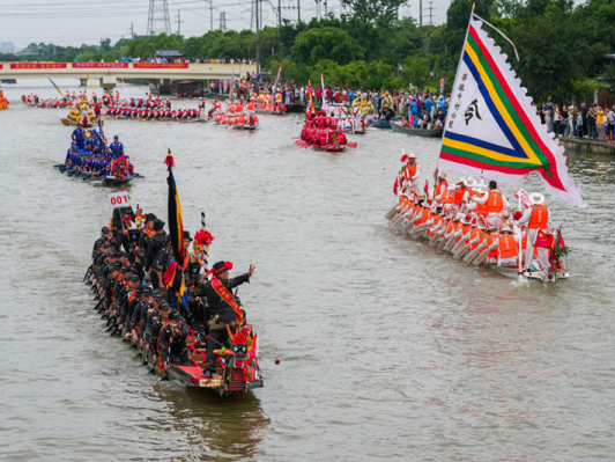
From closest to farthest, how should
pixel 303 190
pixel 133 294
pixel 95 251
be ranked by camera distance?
pixel 133 294
pixel 95 251
pixel 303 190

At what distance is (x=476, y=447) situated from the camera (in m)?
13.0

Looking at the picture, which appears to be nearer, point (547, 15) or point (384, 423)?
point (384, 423)

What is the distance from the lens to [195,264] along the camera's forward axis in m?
17.1

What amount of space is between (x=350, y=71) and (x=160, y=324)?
62.9 m

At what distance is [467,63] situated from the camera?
74.5 feet

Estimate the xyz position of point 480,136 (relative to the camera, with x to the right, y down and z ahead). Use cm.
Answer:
(421, -231, 2250)

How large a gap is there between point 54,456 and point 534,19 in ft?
147

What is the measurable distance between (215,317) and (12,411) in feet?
11.7

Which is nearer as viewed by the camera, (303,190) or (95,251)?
(95,251)

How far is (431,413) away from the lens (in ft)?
46.5

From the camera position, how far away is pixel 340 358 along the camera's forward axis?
1668 centimetres

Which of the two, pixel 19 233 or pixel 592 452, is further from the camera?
pixel 19 233

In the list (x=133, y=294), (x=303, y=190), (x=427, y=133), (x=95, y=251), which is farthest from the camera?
(x=427, y=133)

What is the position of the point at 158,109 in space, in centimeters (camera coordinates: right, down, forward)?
(-1175, -960, 7268)

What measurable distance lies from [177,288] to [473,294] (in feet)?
23.2

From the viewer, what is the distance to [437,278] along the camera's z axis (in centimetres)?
2196

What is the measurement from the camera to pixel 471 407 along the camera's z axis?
14.4 metres

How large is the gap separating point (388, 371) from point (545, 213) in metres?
6.02

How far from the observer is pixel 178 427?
1368 cm

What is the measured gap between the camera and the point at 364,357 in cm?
1674

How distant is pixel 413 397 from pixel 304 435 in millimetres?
2231

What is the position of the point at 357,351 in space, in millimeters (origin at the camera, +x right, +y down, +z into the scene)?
(929, 2223, 17050)
